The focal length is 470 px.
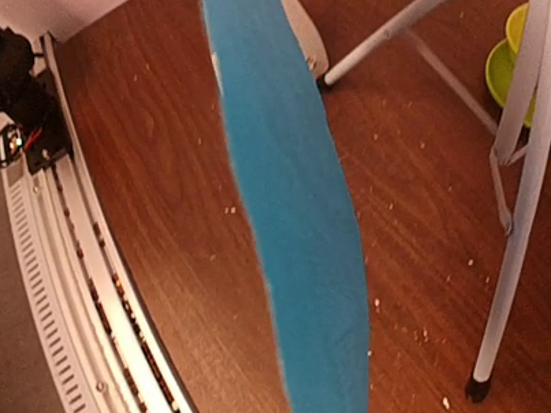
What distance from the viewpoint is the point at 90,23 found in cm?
70.0

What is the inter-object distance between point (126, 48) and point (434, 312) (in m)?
0.549

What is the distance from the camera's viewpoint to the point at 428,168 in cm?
43.0

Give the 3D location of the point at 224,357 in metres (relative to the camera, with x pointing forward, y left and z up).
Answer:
(0.397, 0.047, -0.133)

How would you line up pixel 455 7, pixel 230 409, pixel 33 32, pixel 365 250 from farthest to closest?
pixel 33 32 → pixel 455 7 → pixel 365 250 → pixel 230 409

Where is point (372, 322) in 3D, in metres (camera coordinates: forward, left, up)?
(0.377, -0.081, -0.098)

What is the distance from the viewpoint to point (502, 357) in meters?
0.336

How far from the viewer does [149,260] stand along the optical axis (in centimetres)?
46.2

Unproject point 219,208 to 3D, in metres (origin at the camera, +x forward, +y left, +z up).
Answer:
(0.468, 0.057, -0.002)

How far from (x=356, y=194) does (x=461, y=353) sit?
17.7cm

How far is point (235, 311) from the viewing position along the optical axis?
1.361ft

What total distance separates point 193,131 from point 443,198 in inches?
11.22

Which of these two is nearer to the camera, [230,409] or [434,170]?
[230,409]

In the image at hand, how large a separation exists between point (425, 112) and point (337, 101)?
97mm

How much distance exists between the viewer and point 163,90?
57.0 cm

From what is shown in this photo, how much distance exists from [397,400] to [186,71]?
455mm

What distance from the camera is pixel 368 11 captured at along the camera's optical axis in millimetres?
551

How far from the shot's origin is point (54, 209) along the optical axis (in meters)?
0.525

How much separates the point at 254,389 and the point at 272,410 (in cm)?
2.5

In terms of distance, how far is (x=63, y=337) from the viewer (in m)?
0.444

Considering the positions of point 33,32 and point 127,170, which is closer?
point 127,170

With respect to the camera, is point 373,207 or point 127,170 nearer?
point 373,207

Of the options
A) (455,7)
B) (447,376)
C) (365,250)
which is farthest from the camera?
(455,7)
